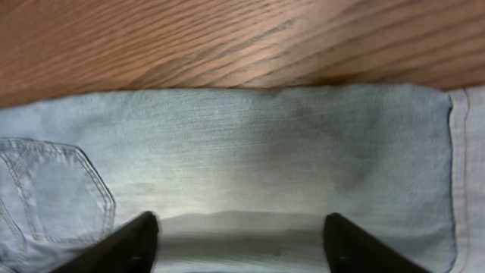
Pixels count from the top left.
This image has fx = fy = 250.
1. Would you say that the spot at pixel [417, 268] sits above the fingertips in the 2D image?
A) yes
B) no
B
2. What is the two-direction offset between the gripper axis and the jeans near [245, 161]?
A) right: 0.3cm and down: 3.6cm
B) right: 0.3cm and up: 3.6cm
A
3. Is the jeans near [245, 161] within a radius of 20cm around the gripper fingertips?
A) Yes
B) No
A
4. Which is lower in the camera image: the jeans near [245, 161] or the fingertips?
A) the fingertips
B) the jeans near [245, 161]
A
